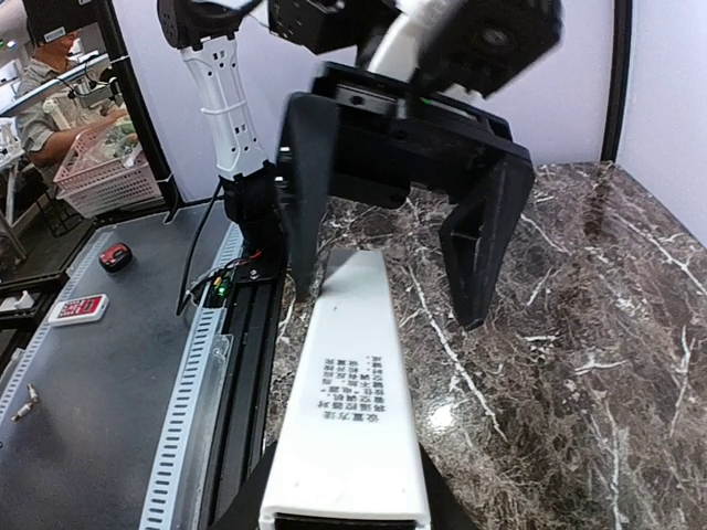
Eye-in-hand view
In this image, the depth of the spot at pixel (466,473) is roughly 29.9 centimetres.
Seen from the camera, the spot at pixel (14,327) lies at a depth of 56.3 centimetres.
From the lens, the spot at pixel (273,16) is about 23.4 centimetres away.
